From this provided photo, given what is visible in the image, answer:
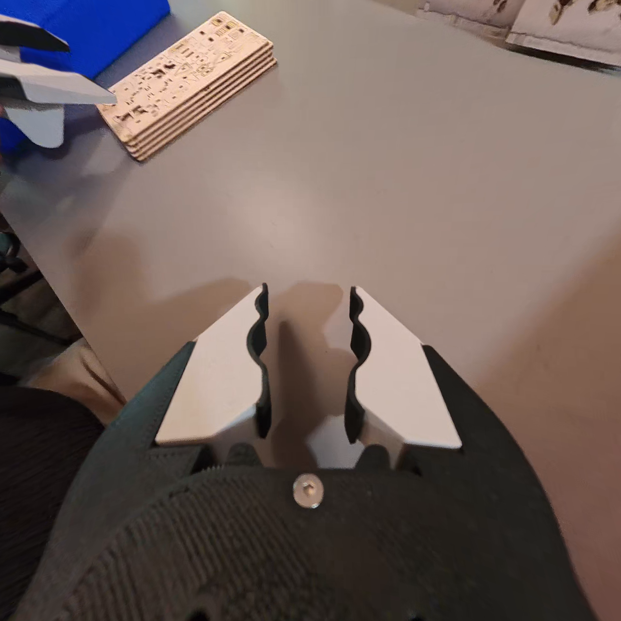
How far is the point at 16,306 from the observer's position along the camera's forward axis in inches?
46.57

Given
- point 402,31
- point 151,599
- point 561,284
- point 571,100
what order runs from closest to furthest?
point 151,599 → point 561,284 → point 571,100 → point 402,31

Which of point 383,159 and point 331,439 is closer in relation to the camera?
point 331,439

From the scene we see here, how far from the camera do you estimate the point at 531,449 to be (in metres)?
0.12

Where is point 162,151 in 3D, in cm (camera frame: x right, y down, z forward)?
(-13.8, -14.8, 24.3)

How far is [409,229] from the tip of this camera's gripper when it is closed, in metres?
0.08

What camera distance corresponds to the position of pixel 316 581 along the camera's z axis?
0.04 m

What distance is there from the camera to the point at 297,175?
8.07 inches

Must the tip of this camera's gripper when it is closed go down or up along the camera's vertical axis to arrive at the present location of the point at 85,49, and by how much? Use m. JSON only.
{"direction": "up", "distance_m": 0.279}

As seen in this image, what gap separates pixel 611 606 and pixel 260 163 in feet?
1.01

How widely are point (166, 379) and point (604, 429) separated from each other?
0.613ft

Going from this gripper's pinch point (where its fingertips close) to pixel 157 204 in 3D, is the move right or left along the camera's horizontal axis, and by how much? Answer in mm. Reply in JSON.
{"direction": "left", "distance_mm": 130}

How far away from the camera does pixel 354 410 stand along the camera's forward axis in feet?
0.24

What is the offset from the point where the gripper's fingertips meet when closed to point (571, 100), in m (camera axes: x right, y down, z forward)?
(0.181, -0.132, 0.029)

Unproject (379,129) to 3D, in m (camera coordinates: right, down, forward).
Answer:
(0.054, -0.142, 0.205)

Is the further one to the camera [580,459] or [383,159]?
[383,159]

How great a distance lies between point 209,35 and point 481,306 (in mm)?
363

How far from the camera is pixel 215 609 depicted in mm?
37

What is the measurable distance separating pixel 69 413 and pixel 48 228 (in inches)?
6.51

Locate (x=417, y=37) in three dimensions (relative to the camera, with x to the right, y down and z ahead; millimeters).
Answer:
(95, -242, 231)

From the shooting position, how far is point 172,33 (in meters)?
0.31

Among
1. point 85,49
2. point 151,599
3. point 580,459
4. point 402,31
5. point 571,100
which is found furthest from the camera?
point 85,49

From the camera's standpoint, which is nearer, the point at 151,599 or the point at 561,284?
the point at 151,599

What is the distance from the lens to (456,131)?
0.626 feet

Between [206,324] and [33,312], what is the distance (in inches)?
59.70

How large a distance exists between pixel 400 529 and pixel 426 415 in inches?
1.15

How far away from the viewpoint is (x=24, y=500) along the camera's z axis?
16.3 centimetres
